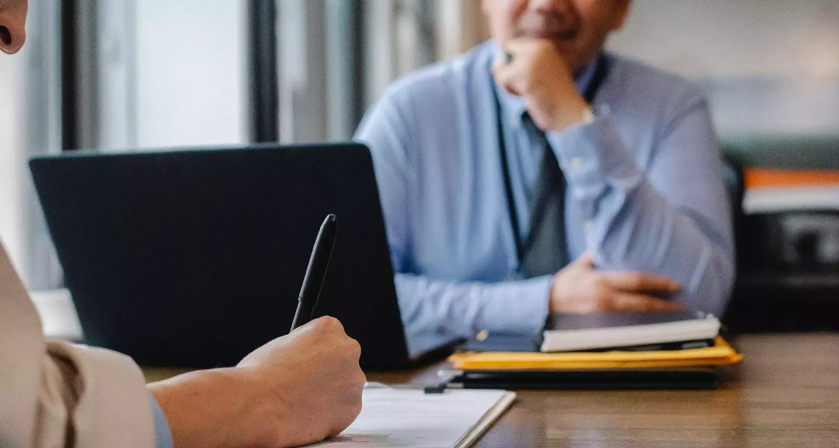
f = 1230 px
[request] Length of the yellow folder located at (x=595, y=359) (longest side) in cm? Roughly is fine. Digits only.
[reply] 26
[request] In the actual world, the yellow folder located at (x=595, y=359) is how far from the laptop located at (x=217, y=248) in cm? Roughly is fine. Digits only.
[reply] 35
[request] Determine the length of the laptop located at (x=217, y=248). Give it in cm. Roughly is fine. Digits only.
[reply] 31
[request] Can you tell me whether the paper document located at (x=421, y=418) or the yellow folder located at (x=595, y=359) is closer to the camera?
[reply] paper document
